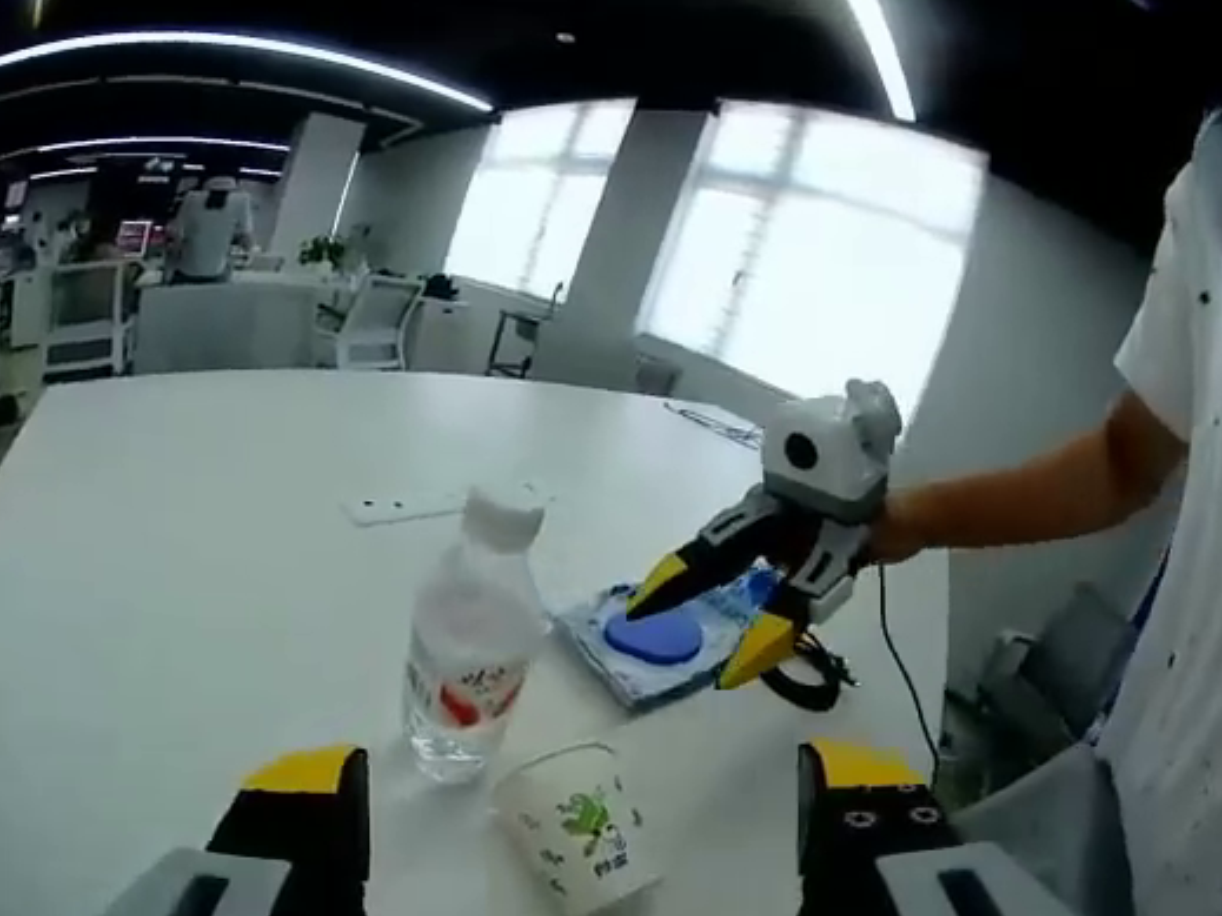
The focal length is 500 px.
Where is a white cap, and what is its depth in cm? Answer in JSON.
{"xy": [505, 516], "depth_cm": 19.3}
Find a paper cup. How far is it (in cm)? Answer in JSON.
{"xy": [566, 811], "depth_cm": 20.8}
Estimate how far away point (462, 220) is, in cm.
385.8
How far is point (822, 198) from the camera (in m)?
2.048
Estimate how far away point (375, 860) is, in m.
0.195
